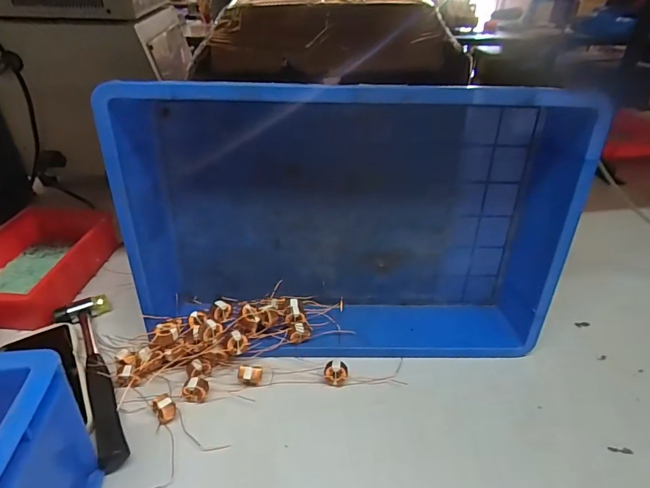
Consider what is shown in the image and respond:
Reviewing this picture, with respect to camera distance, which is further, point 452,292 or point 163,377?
point 452,292

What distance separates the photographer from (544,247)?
411mm

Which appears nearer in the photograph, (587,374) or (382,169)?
(382,169)

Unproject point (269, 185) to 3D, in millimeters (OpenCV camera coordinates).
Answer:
(-61, -64, 442)

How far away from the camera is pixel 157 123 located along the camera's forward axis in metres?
0.412

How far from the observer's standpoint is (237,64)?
44.1cm

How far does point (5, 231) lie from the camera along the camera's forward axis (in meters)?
0.559

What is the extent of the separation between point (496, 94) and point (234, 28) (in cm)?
32.5

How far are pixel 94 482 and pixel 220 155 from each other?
322mm

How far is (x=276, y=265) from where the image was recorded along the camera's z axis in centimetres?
49.0

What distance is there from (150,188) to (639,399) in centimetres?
56.0

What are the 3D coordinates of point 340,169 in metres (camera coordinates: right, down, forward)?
(0.017, -0.081, 0.436)

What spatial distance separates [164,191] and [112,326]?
198 mm

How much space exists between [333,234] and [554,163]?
9.30 inches

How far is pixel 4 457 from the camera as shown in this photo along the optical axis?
0.726ft

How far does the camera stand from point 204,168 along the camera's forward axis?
43.7cm

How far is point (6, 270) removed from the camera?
553 millimetres

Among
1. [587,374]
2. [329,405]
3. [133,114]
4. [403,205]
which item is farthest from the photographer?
[587,374]

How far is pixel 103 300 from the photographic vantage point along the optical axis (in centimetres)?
51.2

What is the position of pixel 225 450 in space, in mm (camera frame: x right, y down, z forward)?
(-92, 192, 373)

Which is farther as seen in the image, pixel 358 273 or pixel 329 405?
pixel 358 273

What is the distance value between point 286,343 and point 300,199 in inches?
6.47

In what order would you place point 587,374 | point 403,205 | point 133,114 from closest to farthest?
point 133,114
point 403,205
point 587,374
